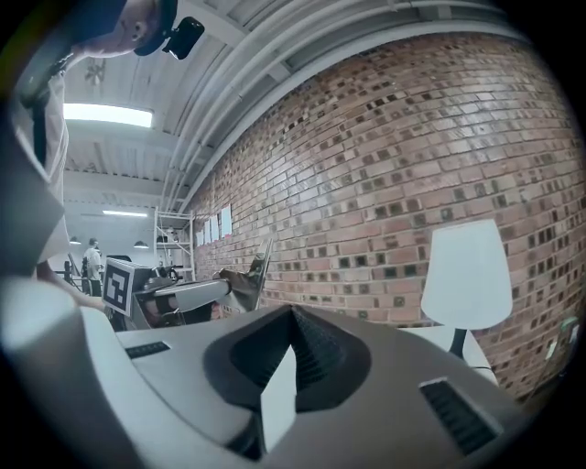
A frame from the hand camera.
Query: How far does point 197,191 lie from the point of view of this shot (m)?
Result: I'd estimate 1.972 m.
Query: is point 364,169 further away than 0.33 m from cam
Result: Yes.
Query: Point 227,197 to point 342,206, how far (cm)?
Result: approx 109.2 cm
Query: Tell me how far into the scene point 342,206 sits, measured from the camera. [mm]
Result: About 587 mm from the camera.
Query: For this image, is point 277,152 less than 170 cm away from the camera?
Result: Yes.
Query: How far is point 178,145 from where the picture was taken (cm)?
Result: Roughly 121.1 cm.
